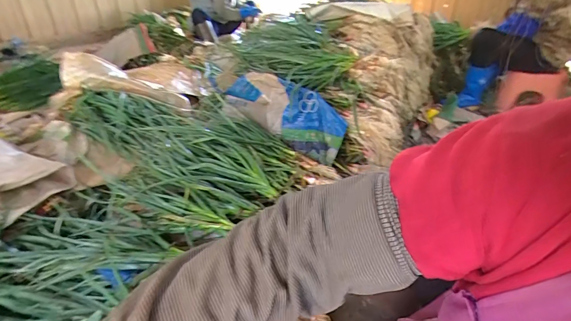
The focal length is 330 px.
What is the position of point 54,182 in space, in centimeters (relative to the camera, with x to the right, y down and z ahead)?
(-66.4, 6.5, 94.3)

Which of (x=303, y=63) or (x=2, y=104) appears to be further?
(x=2, y=104)

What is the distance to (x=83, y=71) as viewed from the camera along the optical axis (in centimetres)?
123.3

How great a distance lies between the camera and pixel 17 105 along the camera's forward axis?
1429 millimetres

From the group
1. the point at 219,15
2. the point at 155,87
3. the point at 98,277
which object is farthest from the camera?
the point at 219,15

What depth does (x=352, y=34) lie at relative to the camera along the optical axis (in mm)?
1347

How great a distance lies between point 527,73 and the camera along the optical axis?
5.537 ft

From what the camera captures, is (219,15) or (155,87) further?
(219,15)

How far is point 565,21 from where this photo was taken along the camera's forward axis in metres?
1.447

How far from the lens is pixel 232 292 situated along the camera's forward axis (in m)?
0.268

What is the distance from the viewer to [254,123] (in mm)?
1038

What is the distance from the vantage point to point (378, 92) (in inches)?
46.66

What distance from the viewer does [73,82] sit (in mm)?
1236

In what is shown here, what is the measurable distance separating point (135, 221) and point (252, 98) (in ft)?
1.641

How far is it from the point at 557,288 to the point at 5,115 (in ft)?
5.865

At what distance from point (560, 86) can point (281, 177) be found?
1.801 metres

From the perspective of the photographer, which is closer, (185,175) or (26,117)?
(185,175)

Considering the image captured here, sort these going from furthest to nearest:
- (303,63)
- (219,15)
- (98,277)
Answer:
(219,15)
(303,63)
(98,277)

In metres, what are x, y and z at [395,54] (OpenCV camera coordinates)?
(0.470, -0.450, 1.396)

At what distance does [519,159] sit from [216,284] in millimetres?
232

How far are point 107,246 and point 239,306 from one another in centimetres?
56.9

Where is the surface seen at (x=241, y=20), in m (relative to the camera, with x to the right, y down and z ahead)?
(-0.327, -1.037, 2.426)

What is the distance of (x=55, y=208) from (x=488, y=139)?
105.2 cm
